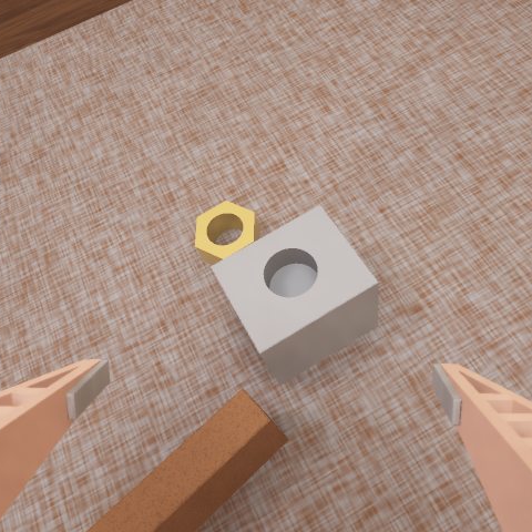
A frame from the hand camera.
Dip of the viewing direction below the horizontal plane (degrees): 61 degrees
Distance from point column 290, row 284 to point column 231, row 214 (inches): 3.3 inches
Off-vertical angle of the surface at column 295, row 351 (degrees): 0 degrees
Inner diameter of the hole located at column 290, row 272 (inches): 1.1 inches
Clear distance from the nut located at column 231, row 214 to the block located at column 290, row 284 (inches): 1.0 inches
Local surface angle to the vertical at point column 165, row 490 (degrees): 90 degrees
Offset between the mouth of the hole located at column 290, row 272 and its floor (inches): 0.7 inches
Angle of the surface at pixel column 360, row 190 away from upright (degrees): 90 degrees
